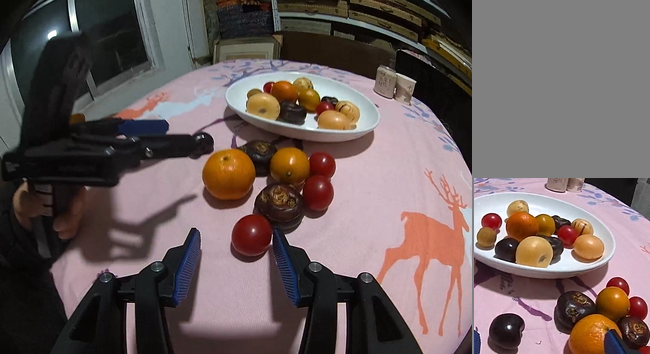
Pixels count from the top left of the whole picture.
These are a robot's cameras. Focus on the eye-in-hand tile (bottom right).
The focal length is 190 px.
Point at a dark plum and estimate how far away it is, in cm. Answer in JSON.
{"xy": [506, 330], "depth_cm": 14.8}
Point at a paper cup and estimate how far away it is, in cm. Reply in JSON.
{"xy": [577, 179], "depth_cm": 54.4}
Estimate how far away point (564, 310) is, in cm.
18.0
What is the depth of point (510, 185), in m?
0.519
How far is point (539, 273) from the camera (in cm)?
19.3
